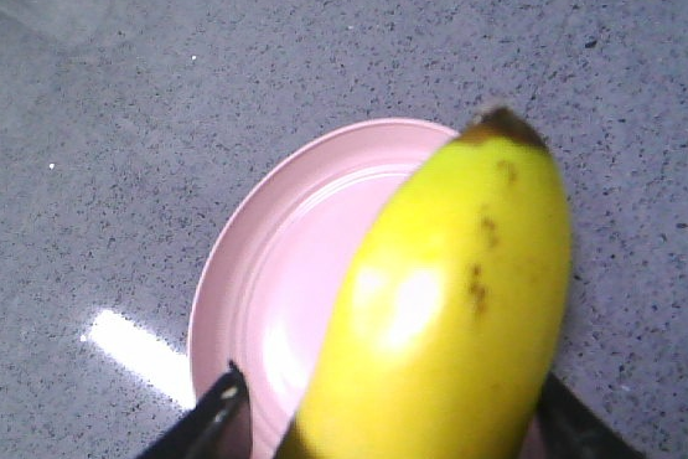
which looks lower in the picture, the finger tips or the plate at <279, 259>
the finger tips
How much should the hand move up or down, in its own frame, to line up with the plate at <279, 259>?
down: 6.0 centimetres
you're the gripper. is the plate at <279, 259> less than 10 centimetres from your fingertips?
no
